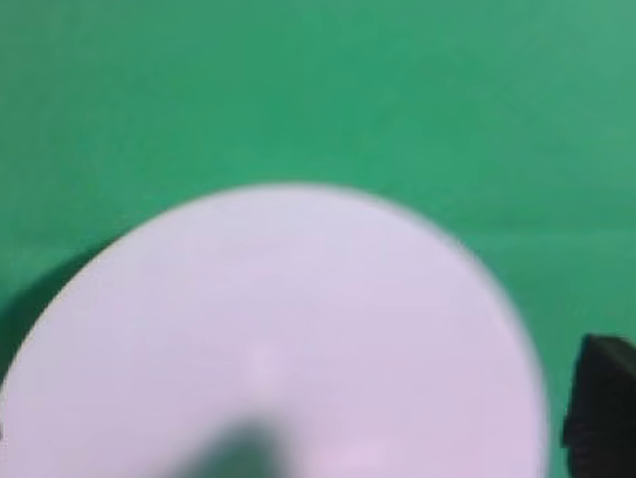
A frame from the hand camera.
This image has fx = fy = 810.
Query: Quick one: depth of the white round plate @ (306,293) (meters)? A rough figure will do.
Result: Roughly 0.19 meters from the viewpoint.
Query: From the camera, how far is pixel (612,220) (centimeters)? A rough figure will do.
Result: Its depth is about 19 centimeters.
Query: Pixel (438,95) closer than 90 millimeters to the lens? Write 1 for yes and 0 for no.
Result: 0
